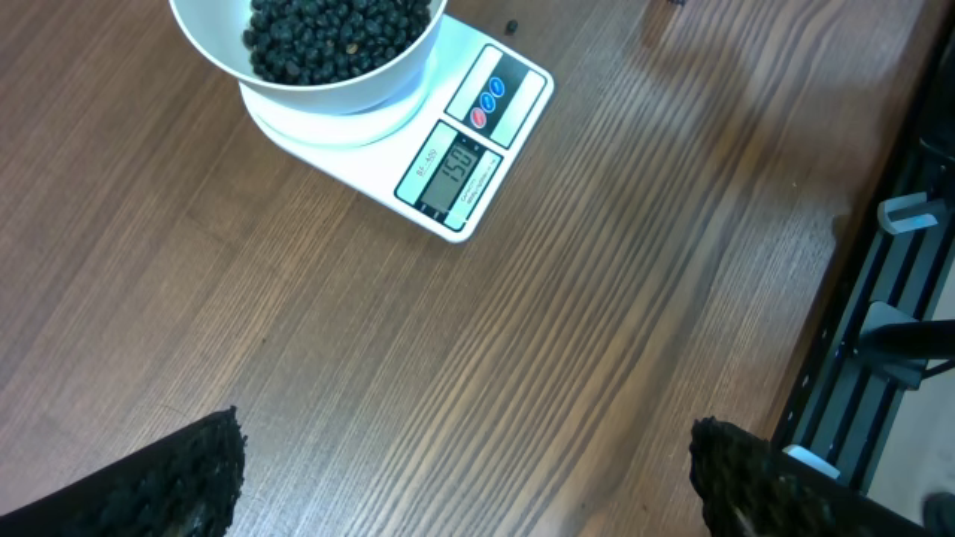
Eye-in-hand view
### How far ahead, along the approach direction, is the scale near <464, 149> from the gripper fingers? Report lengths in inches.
11.2 inches in the pointing direction.

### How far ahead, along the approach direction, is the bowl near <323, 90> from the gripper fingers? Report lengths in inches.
8.4 inches in the pointing direction.

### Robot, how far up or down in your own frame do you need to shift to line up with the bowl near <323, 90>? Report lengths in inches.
That's 1.7 inches up, gripper frame.

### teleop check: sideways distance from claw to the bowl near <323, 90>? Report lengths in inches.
3.4 inches left, approximately.

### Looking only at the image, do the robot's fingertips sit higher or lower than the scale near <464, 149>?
The robot's fingertips are lower in the image.

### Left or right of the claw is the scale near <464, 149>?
Left, as far as I can tell.

